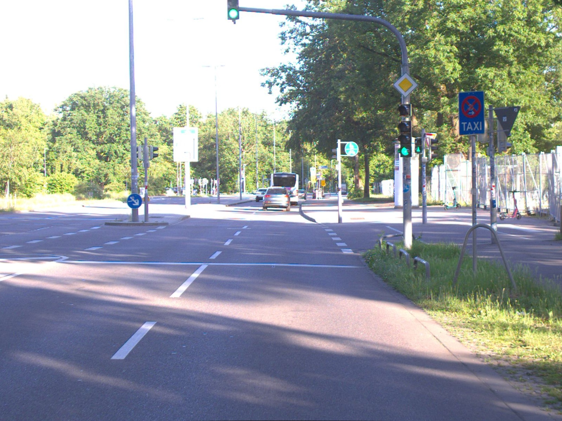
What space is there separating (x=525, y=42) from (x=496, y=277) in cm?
5727

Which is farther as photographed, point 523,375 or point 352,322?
point 352,322

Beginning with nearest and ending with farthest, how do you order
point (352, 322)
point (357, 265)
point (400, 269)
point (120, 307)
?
1. point (352, 322)
2. point (120, 307)
3. point (400, 269)
4. point (357, 265)

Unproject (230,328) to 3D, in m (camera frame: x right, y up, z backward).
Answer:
(-0.55, -1.28, -13.05)

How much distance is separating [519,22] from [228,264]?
2002 inches

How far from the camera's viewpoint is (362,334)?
12.6 meters

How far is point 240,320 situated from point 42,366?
4.04 meters

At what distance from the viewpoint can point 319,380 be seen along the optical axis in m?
9.60

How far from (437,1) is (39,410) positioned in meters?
68.5

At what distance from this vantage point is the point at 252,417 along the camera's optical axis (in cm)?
809

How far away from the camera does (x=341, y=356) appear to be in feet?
36.6

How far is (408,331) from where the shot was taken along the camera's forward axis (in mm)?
13038

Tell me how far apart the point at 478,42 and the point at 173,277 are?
57253mm

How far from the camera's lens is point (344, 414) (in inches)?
324

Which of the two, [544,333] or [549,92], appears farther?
[549,92]

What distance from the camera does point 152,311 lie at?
14750mm

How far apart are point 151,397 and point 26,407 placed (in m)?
0.91

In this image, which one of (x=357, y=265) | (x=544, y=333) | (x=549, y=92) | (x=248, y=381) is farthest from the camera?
(x=549, y=92)

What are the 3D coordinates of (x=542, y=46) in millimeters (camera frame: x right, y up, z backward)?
(16397, 10254, -75532)

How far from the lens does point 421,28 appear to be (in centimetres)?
7452

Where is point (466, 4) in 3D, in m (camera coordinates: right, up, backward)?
(11.58, 12.74, -74.93)

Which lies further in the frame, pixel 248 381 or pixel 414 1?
pixel 414 1

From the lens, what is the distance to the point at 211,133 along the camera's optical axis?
7538 centimetres
